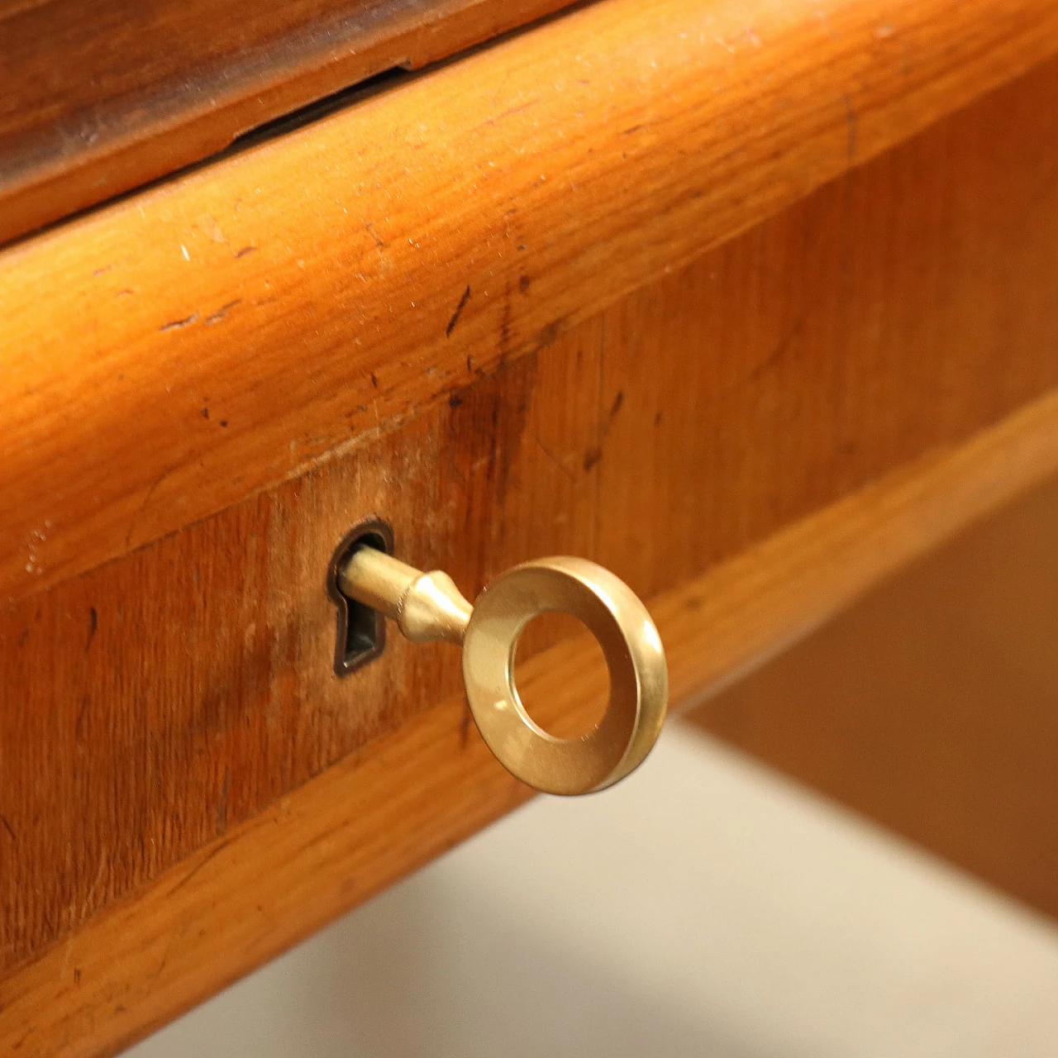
Question: is the camera less than 600 mm away from the brass key
Answer: yes

Question: What distance is the keyhole from the camera at?
Answer: approx. 348 mm

Question: Let me know the depth of the spot at pixel (400, 507).
Answer: approx. 346 mm

